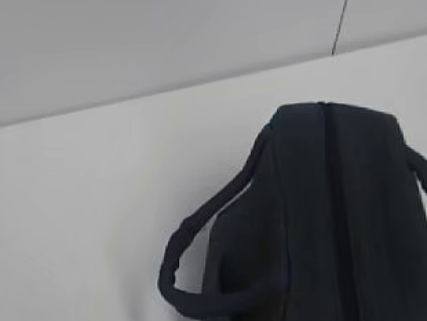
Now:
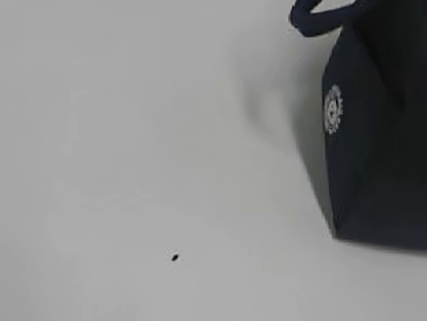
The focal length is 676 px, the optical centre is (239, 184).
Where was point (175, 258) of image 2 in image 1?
out of view
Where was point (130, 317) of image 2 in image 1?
out of view
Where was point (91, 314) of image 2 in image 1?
out of view
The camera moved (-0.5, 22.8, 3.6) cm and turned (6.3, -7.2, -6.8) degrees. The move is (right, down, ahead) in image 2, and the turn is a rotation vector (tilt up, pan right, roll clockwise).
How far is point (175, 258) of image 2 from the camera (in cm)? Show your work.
Same point in image 1: out of view, so can't triangulate
Depth ≈ 37.6 cm
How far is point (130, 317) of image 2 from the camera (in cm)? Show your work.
Same point in image 1: out of view, so can't triangulate
Depth ≈ 34.9 cm
